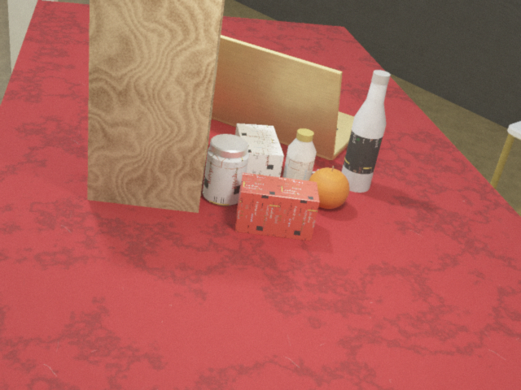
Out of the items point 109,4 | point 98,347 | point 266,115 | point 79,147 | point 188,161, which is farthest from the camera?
point 266,115

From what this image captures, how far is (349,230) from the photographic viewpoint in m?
1.148

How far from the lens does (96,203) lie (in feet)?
3.636

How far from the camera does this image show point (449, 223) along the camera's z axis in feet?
4.000

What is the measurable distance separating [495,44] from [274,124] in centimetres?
273.7

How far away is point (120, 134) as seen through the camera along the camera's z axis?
3.452 feet

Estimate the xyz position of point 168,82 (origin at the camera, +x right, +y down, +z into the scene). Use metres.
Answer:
(-0.141, -0.172, 1.008)

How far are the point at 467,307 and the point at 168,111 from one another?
1.803 feet

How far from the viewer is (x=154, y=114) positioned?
3.394 ft

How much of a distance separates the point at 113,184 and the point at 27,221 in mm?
149

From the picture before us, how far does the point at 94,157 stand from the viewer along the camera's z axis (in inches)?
42.24

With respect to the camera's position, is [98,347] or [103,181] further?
[103,181]

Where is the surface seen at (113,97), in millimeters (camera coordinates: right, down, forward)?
(-227, -151, 1020)

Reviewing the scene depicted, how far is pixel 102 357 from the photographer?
0.816 meters

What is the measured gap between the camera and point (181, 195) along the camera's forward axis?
111.0 cm

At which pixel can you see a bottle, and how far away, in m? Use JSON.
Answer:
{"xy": [366, 136], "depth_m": 1.210}

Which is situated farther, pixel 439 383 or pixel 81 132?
pixel 81 132

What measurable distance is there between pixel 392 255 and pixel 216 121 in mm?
545
